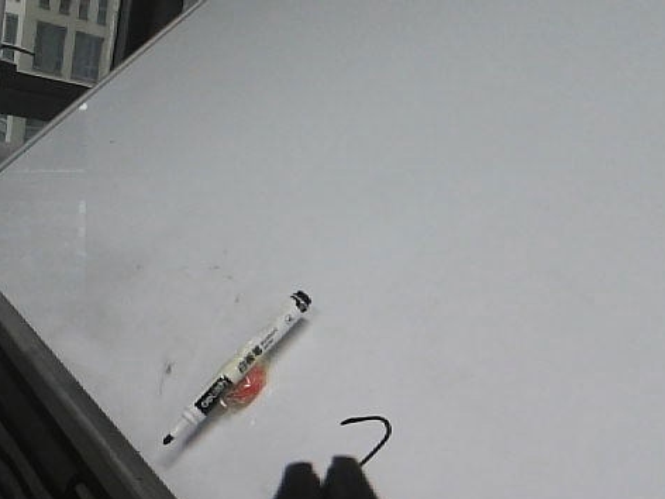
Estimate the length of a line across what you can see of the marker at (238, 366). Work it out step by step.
Physical size ≈ 13.3 cm
Opposite edges: (165, 443), (306, 296)
Size in the image = √((306 − 165)² + (443 − 296)²) = 204 px
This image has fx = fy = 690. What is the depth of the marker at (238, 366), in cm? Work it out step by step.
Distance = focal length × physical size ÷ size in the image = 690 × 13.3 ÷ 204 = 45.0 cm
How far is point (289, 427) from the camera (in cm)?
43.4
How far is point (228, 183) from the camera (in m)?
0.635
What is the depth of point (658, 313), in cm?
37.4
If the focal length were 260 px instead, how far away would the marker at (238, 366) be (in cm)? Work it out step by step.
Distance = focal length × physical size ÷ size in the image = 260 × 13.3 ÷ 204 = 17.0 cm
